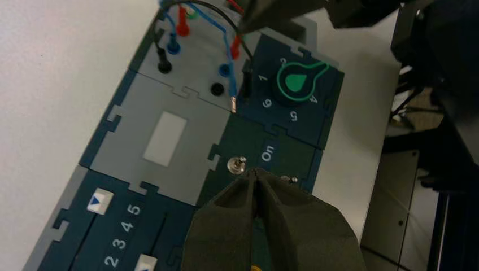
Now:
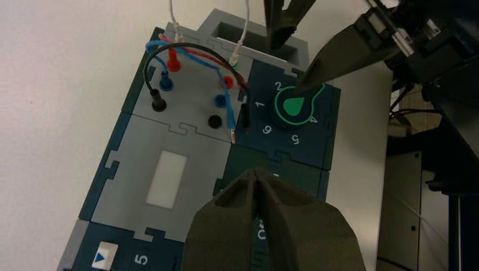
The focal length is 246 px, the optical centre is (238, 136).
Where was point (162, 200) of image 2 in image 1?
[158, 157]
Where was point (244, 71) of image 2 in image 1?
[251, 44]
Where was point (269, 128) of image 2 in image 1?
[269, 102]
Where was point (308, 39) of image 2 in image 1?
[317, 21]
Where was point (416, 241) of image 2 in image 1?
[401, 235]
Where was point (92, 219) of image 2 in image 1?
[91, 167]
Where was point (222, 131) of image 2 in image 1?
[224, 99]
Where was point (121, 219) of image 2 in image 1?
[118, 171]
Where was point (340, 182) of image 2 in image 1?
[334, 167]
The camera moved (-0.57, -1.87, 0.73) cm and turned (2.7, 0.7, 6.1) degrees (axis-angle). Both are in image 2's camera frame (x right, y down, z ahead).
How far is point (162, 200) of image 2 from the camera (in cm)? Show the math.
Same point in image 1: (158, 157)
Lens distortion: small
Without the rotation = (158, 157) rotated by (-2.7, -0.7, -6.1) degrees = (158, 177)
Parallax in y = 177 - 200 = -23 px
Pixels from centre = 177 - 136 = 41 px
Depth = (focal length * move down - pixels from centre * move ahead) / parallax = (246 * (-1.87) - 41 * 0.73) / (-23) = (-460.02 - 29.93) / (-23) = -489.95 / (-23) = 21.3 cm
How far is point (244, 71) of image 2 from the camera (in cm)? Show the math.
Same point in image 1: (251, 44)
Lens distortion: small
Without the rotation = (251, 44) rotated by (-2.7, -0.7, -6.1) degrees = (239, 56)
Parallax in y = 56 - 71 = -15 px
Pixels from centre = 56 - 136 = -80 px
Depth = (focal length * move down - pixels from centre * move ahead) / parallax = (246 * (-1.87) - (-80) * 0.73) / (-15) = (-460.02 - (-58.4)) / (-15) = -401.62 / (-15) = 26.8 cm
